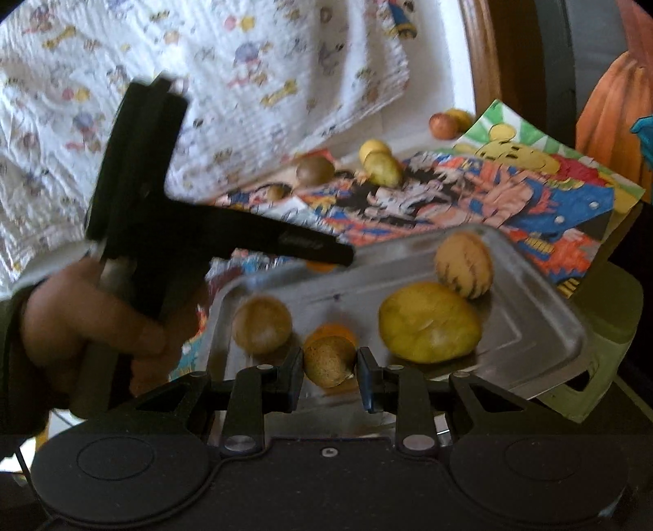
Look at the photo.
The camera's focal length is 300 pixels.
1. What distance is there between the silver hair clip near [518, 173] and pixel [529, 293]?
no silver hair clip in this image
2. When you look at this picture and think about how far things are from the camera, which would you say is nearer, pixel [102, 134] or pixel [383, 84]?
pixel [102, 134]
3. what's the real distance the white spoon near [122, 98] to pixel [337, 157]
white spoon not visible
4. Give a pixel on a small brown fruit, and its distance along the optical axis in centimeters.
[329, 360], 11.5 cm
